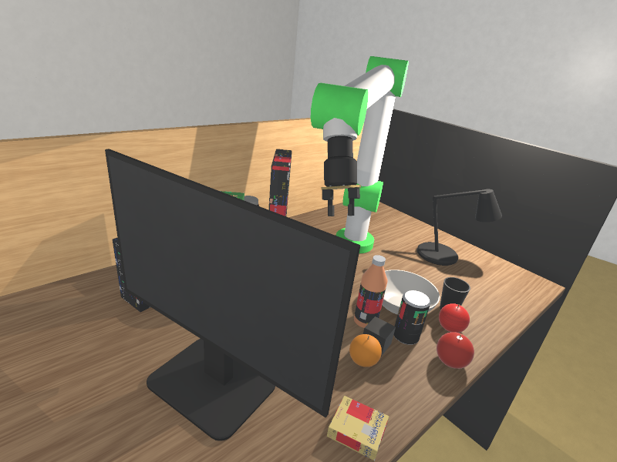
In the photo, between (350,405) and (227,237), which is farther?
(350,405)

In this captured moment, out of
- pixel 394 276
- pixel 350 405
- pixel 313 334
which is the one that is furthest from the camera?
pixel 394 276

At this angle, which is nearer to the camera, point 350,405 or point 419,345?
point 350,405

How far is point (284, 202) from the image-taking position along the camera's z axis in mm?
1184

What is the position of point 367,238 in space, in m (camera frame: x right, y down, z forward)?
(0.208, 0.026, 1.349)

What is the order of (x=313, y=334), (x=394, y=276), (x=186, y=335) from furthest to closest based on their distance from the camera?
(x=394, y=276), (x=186, y=335), (x=313, y=334)

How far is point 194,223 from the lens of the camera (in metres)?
0.627

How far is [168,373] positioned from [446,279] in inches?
29.48

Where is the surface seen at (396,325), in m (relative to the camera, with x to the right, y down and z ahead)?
(0.218, 0.233, 0.946)

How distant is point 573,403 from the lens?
1.915 metres

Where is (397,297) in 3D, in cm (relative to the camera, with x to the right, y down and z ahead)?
(25.7, 19.3, 110.7)

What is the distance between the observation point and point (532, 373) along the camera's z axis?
6.785ft

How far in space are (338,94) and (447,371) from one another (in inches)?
26.66

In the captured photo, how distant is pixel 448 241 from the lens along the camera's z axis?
4.826 feet

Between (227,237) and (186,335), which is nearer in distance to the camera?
(227,237)

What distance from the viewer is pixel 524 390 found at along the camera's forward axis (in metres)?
1.962

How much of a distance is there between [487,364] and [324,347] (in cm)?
55.6

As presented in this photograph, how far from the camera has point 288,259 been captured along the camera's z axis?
1.767ft

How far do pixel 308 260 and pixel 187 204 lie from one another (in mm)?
234

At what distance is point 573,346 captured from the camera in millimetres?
2298

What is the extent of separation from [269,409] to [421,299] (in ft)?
1.385

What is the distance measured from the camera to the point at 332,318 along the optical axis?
0.532 metres

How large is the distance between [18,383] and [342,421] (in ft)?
2.049
